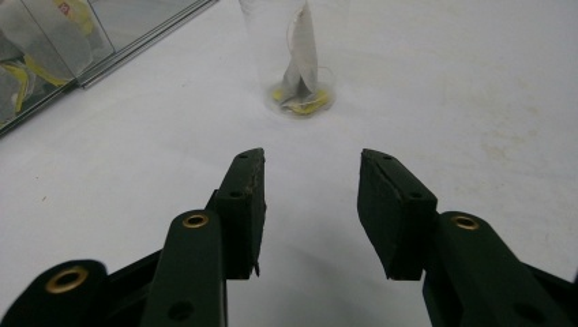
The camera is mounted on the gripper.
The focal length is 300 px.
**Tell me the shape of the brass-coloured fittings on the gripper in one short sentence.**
They are round and ring-shaped.

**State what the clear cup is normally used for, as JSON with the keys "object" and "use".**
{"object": "clear cup", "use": "holding drinks"}

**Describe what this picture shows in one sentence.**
A dark two-fingered gripper is open over a white surface, with a clear cup holding a tea bag-like item ahead of it and part of a transparent container at the upper left.

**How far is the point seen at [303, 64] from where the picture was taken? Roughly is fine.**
0.17 m

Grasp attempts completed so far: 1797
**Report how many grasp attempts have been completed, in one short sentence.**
1797 grasp attempts have been completed so far.

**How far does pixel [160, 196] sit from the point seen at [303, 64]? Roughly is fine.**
0.11 m

